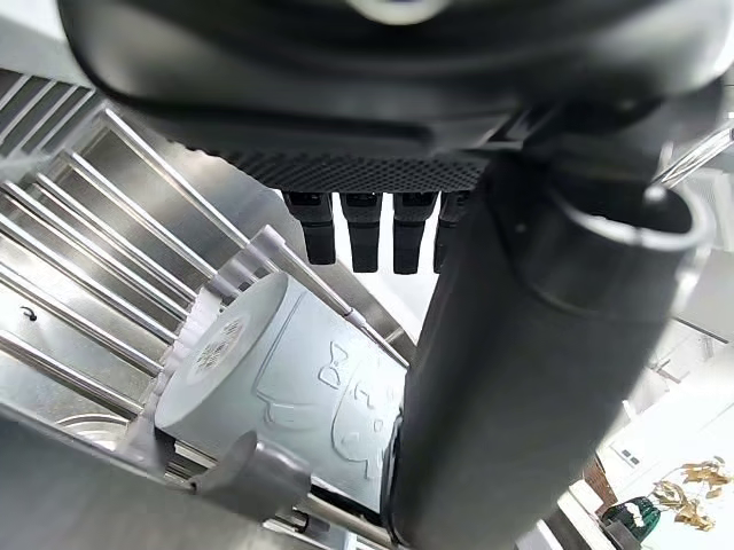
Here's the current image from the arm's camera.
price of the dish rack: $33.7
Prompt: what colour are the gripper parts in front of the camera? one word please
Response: black

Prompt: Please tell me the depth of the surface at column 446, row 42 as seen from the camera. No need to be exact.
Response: 38mm

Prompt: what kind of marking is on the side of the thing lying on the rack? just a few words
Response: a raised cartoon character with a bow

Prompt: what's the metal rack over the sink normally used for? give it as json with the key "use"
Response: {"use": "holding and draining washed dishes"}

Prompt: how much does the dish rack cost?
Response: the dish rack costs $33.7.

